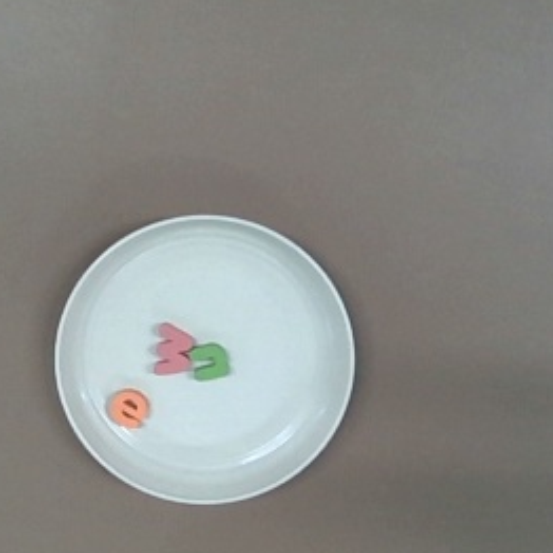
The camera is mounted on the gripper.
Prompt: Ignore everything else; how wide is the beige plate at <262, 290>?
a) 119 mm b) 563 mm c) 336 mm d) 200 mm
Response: d) 200 mm

